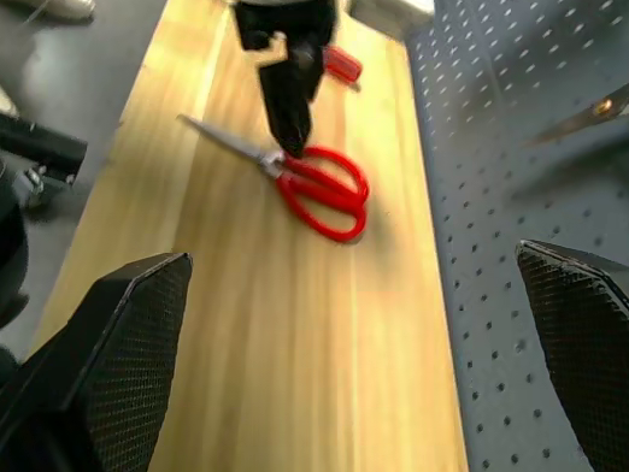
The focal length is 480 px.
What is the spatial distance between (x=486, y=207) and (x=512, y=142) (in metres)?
0.060

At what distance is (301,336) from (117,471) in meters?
0.253

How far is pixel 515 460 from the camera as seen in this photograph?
1.077 feet

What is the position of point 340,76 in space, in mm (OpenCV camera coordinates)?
(28, -169, 501)

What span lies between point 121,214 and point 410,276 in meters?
0.236

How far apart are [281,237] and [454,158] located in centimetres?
21.9

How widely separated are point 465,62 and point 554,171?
0.200 meters

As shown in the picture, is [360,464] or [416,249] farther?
[416,249]

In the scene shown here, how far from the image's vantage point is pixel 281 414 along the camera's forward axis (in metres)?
0.279

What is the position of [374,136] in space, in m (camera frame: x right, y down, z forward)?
(0.061, -0.101, 0.484)

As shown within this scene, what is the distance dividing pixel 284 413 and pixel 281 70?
0.209m

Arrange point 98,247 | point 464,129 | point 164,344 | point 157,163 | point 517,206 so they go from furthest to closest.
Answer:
point 464,129, point 517,206, point 157,163, point 98,247, point 164,344

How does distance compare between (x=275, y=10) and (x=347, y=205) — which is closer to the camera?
(x=275, y=10)

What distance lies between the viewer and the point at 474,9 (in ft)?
1.701

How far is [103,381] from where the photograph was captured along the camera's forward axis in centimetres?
6.2

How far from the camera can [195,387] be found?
0.850ft

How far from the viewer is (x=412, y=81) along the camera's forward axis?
23.00 inches

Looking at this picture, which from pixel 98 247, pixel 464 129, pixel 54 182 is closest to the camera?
pixel 98 247

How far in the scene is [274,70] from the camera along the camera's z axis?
0.295 metres

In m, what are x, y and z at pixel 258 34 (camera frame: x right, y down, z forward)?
(-0.035, -0.126, 0.293)

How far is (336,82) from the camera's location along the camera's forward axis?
49.7 centimetres

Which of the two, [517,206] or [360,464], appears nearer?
[360,464]

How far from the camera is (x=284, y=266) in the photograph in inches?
13.30
